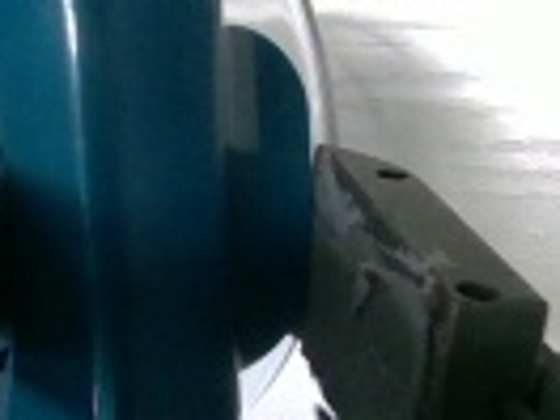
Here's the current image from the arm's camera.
> depth of the point at (6, 27)
A rough figure will do.
4 inches
> Need depth of the point at (125, 36) from the camera. A rough figure will do.
3 inches
> Distance of the point at (125, 53) from camera < 8 inches?
yes
> Compute the depth of the point at (99, 23) in camera coordinates. A rough figure will do.
3 inches
